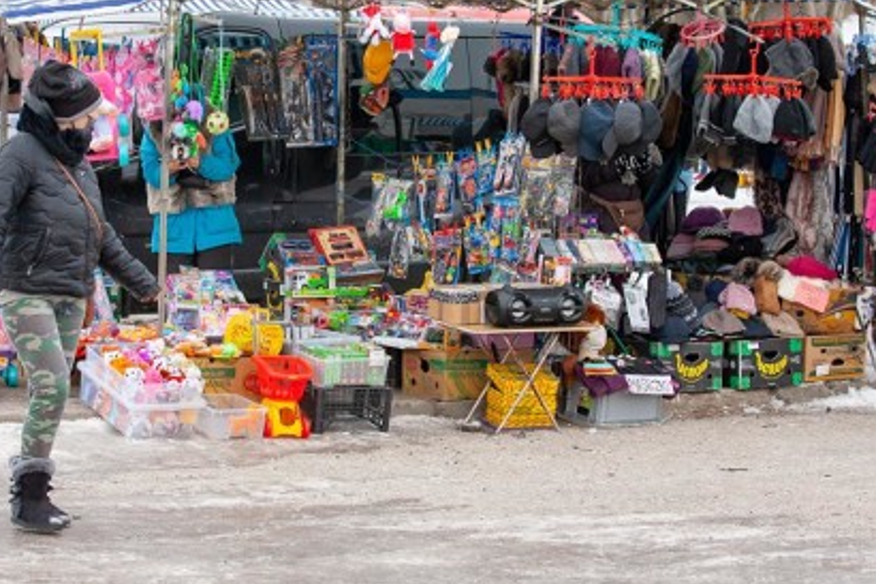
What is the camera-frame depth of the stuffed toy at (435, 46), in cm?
1299.2
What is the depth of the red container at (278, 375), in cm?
1021.1
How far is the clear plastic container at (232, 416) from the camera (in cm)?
991.4
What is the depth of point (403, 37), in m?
11.996
